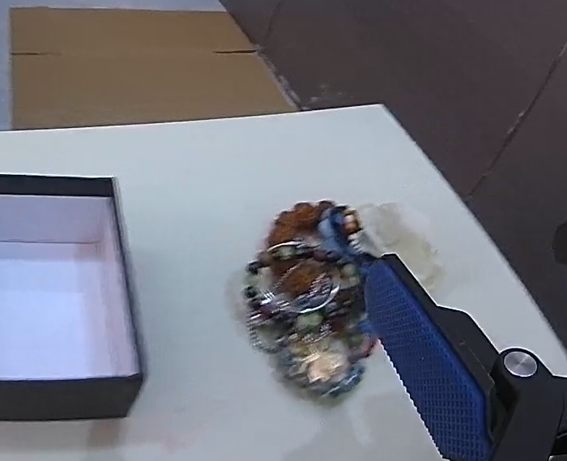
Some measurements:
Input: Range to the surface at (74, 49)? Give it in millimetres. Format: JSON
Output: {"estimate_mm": 1120}
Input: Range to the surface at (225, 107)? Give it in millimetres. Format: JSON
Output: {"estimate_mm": 1173}
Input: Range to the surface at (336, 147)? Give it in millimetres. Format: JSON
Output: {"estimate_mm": 440}
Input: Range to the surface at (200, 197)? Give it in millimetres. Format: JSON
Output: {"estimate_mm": 353}
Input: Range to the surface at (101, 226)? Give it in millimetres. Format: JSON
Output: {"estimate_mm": 281}
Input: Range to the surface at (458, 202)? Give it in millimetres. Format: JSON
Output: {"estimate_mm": 446}
